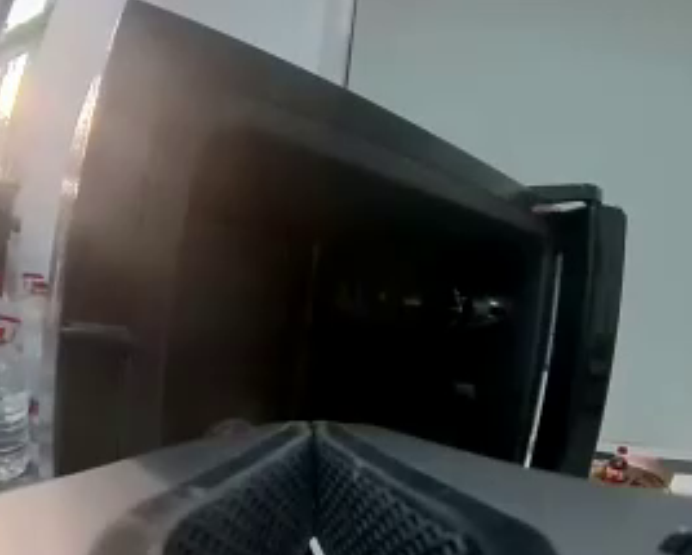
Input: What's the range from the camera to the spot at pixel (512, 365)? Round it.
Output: 37 cm.
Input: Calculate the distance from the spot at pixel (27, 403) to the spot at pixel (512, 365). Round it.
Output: 162 cm.
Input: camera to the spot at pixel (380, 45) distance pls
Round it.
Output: 157 cm.
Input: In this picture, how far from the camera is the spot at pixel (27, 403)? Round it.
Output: 118 cm.
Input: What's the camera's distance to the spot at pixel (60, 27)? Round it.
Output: 224 cm.
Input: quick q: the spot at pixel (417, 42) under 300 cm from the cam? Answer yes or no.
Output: Yes.
